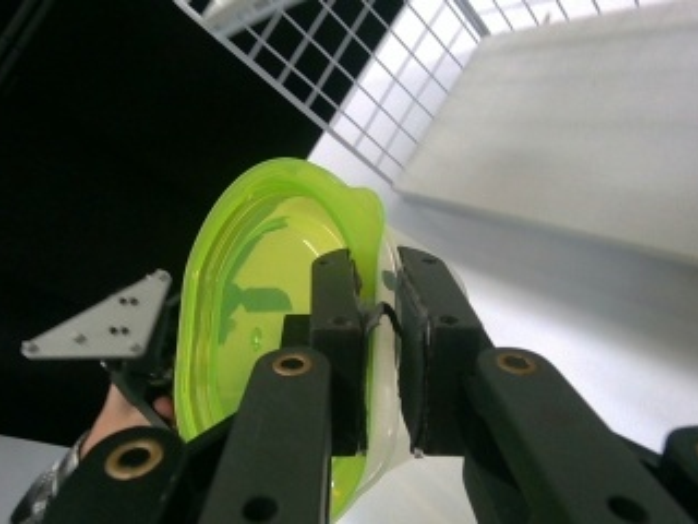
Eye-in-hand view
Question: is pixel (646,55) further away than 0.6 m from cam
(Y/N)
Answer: N

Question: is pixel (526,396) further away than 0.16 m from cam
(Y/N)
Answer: N

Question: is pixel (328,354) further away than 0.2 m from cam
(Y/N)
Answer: N

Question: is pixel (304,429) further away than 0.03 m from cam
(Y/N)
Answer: Y

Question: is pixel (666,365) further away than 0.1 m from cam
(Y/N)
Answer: Y

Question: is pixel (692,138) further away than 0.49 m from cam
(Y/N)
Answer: N

